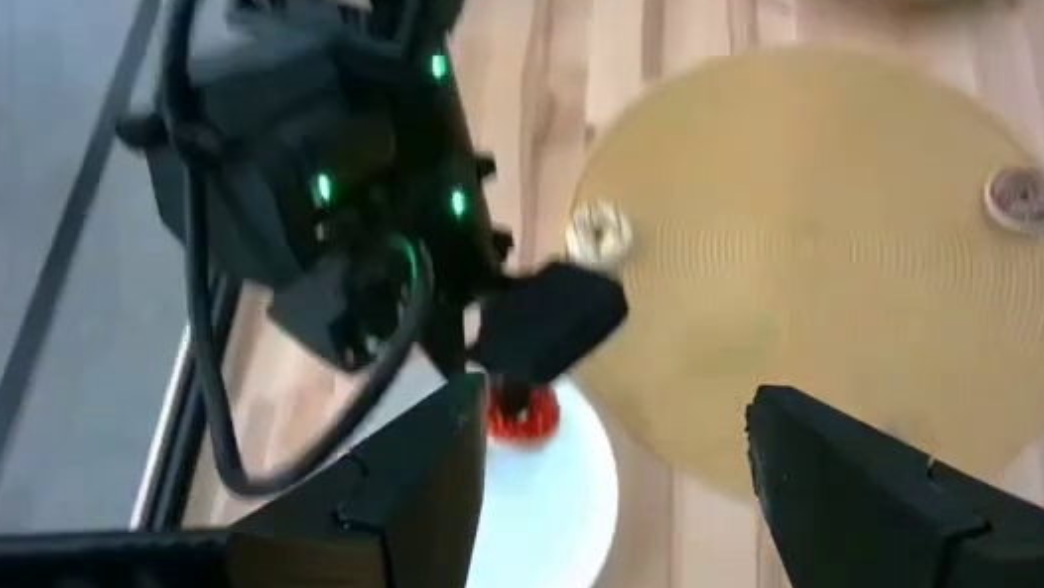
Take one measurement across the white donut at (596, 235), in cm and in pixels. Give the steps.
Real size: about 4.9 cm
Opposite edges: (566, 235), (632, 235)
Apparent size = 632 - 566 = 66 px
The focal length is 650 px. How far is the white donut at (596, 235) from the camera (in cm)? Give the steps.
Depth = focal length * real size / apparent size = 650 * 4.9 / 66 = 48.3 cm
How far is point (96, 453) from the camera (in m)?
1.43
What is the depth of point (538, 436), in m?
0.35
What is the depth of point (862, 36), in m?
0.53
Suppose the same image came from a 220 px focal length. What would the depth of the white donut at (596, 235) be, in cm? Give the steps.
Depth = focal length * real size / apparent size = 220 * 4.9 / 66 = 16.3 cm
